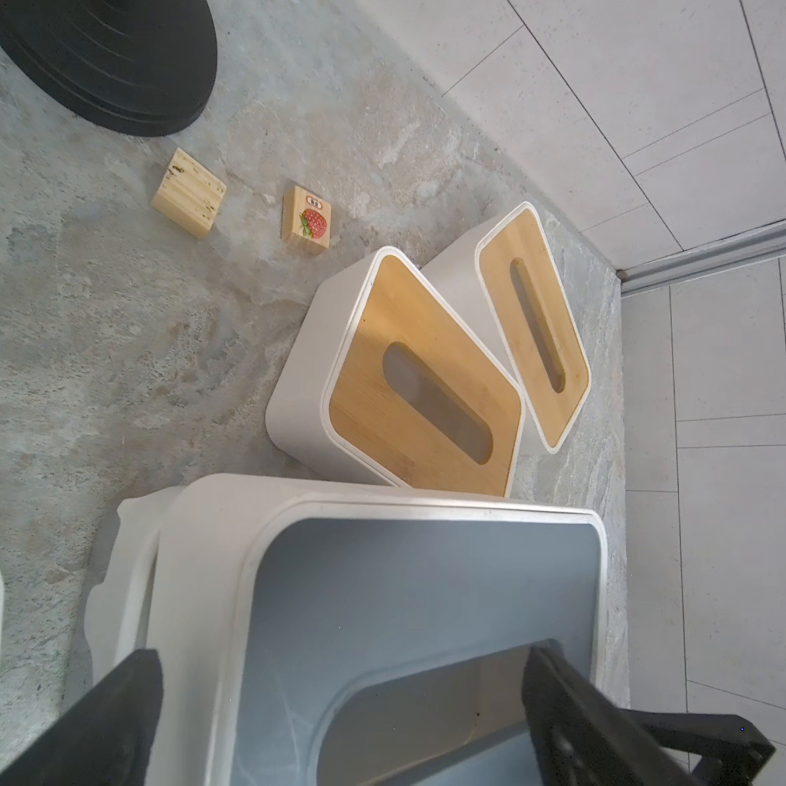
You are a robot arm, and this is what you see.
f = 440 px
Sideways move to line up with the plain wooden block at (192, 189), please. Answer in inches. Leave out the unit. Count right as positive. -3.2
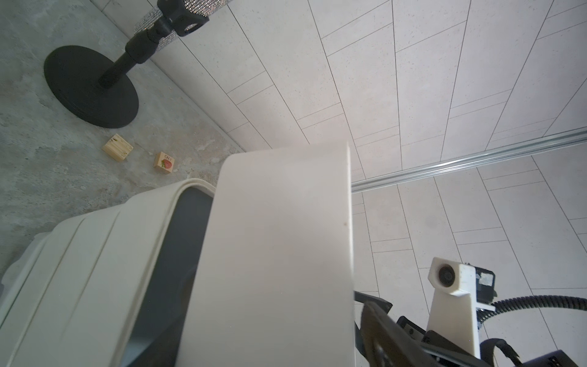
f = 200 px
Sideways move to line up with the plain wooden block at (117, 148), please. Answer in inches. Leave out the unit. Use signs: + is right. -10.4
